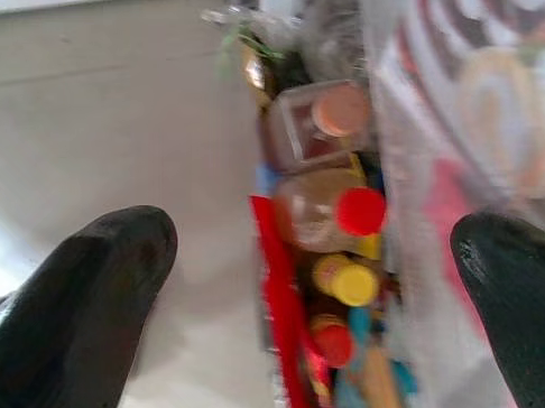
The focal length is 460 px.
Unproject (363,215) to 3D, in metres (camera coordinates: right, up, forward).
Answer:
(0.065, -0.008, 0.322)

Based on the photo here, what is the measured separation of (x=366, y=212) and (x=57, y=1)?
1.725 feet

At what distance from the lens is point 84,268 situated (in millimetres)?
69

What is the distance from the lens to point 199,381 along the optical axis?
662mm

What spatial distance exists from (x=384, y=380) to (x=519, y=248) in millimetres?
363

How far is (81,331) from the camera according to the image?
64 millimetres

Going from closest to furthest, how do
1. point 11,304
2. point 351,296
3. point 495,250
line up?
point 11,304
point 495,250
point 351,296

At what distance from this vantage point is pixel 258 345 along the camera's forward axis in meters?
0.68

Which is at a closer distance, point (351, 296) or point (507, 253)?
point (507, 253)

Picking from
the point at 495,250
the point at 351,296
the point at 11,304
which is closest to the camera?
the point at 11,304

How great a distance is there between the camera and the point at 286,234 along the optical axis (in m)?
0.41

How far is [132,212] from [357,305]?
1.039 ft

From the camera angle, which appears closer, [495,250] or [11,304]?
[11,304]

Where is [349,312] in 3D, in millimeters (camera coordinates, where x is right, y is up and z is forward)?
(69, -97, 411)

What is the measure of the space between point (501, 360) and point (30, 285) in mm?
83

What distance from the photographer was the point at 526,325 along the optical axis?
0.255 feet

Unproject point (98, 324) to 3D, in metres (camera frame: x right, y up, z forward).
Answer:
(-0.026, -0.018, 0.068)

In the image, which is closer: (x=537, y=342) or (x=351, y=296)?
(x=537, y=342)

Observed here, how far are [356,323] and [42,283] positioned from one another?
0.37 m

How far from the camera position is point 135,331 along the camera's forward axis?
8.3cm

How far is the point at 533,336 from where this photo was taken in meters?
0.08

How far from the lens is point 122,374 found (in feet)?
0.26
